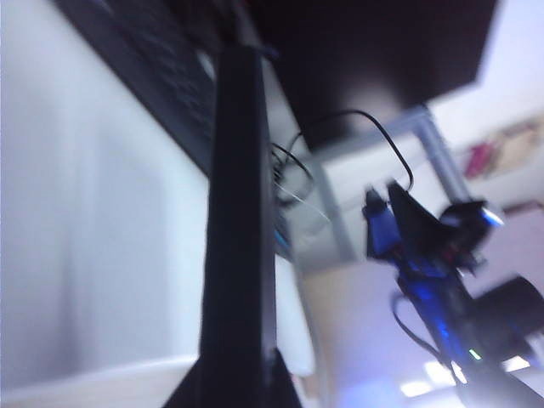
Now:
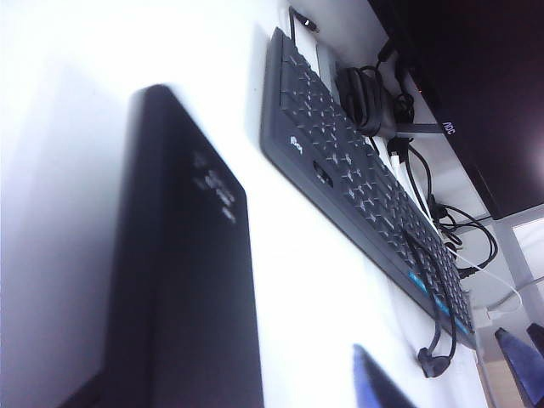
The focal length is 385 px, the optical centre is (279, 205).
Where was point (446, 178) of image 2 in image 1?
[274, 116]
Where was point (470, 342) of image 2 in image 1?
[288, 254]
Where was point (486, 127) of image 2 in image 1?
[307, 58]
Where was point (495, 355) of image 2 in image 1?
[310, 273]
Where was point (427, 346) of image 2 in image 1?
hidden
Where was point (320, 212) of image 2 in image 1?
[139, 101]
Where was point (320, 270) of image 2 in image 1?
[138, 158]
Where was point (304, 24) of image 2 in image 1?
out of view
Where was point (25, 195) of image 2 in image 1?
out of view
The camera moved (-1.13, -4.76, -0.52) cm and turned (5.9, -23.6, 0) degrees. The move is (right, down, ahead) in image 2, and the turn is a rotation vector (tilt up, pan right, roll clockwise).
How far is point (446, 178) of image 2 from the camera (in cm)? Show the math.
Same point in image 1: (274, 116)
Lens distortion: small
Corrected for the turn = (274, 116) rotated by (-5.9, 23.6, 0) degrees = (440, 152)
Parallax in y = 152 - 178 = -26 px
Pixels from centre = 152 - 205 = -53 px
Depth = (focal length × move down - pixels from centre × move ahead) / parallax = (385 × (-4.76) - (-53) × (-0.52)) / (-26) = (-1832.6 - 27.56) / (-26) = -1860.16 / (-26) = 71.5 cm
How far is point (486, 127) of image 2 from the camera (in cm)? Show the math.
Same point in image 1: (307, 58)
Lens distortion: small
Corrected for the turn = (307, 58) rotated by (-5.9, 23.6, 0) degrees = (477, 87)
Parallax in y = 87 - 127 = -40 px
Pixels from centre = 87 - 205 = -118 px
Depth = (focal length × move down - pixels from centre × move ahead) / parallax = (385 × (-4.76) - (-118) × (-0.52)) / (-40) = (-1832.6 - 61.36) / (-40) = -1893.96 / (-40) = 47.3 cm
